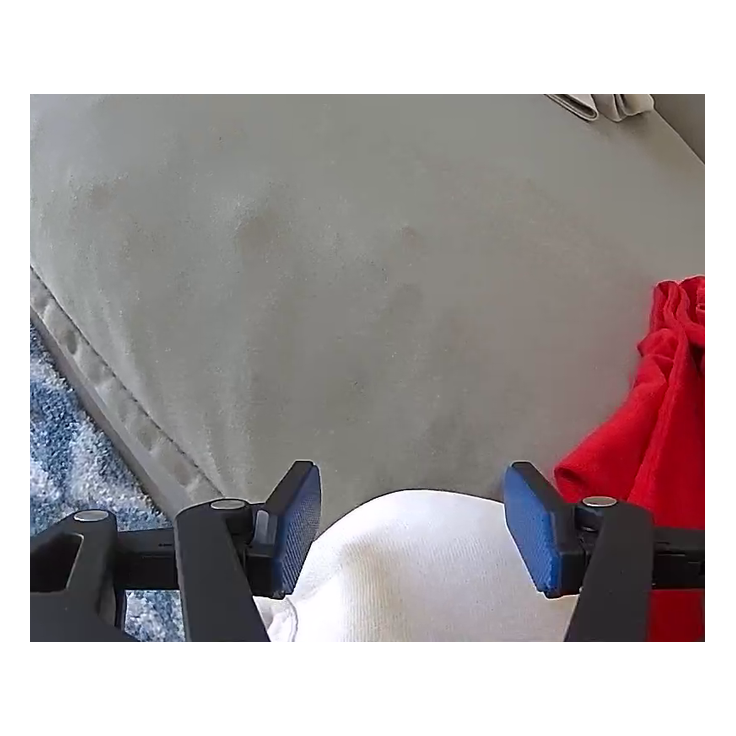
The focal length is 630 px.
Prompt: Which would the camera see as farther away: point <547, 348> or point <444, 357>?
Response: Point <547, 348>.

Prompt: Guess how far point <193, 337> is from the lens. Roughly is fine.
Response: Around 23 centimetres.

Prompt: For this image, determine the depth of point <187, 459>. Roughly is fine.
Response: Around 25 centimetres.

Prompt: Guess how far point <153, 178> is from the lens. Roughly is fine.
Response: Around 23 centimetres.

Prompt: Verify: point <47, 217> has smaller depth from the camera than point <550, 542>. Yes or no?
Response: No.

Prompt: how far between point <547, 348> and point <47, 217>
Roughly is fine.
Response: Around 23 centimetres.

